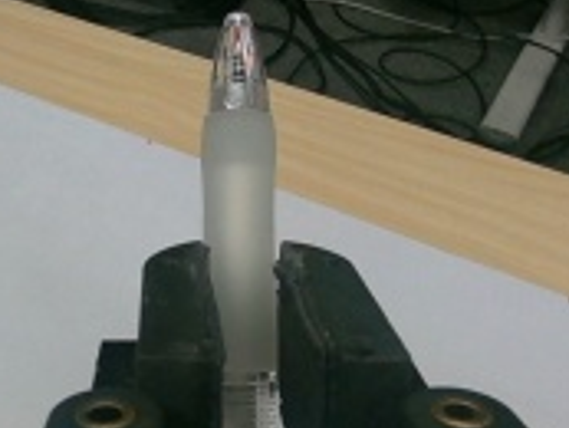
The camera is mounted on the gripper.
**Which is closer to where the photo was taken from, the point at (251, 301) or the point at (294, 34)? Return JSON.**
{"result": "point at (251, 301)"}

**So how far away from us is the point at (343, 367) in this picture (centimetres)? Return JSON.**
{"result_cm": 7.8}

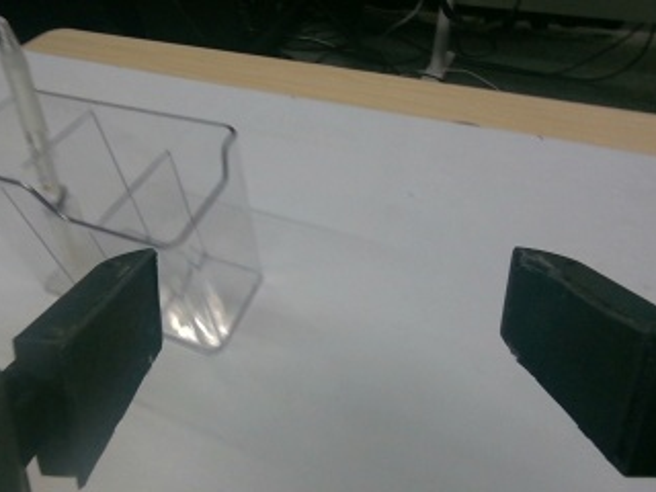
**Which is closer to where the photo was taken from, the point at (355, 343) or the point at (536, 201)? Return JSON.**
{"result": "point at (355, 343)"}

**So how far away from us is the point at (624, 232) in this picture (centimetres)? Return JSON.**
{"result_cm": 28.5}

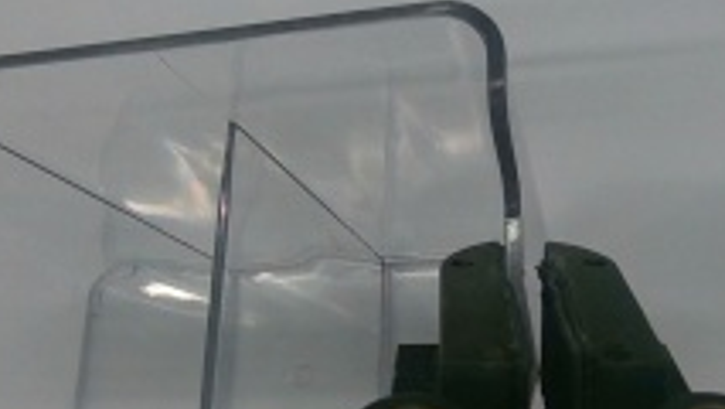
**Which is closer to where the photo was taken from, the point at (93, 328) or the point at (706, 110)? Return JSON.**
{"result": "point at (706, 110)"}

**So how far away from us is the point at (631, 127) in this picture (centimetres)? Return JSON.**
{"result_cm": 18.1}

